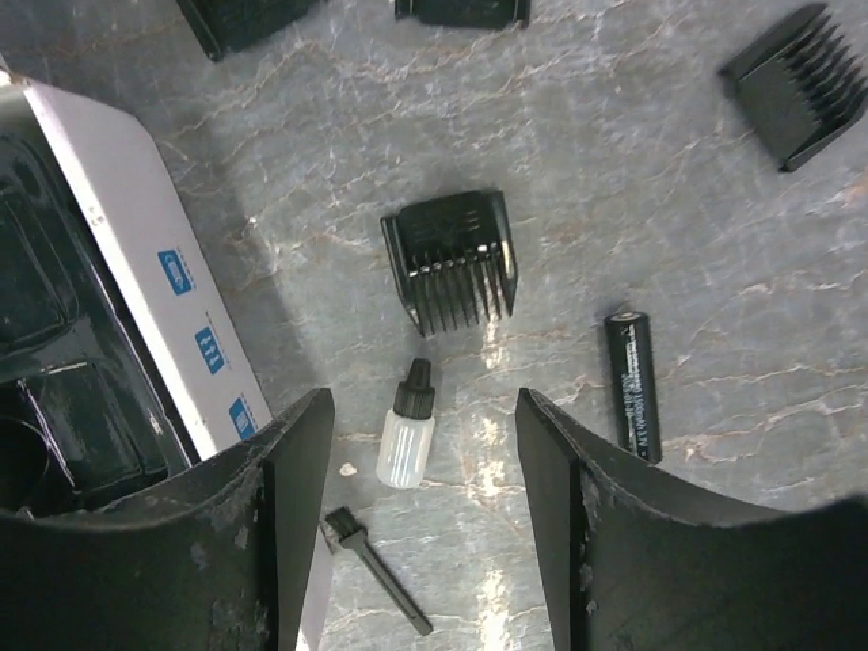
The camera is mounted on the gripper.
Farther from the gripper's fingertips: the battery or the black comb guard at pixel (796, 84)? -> The black comb guard
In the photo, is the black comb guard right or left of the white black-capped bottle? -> Right
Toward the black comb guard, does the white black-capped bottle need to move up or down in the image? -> Up
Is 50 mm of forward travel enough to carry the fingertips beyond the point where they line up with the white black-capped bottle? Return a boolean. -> True
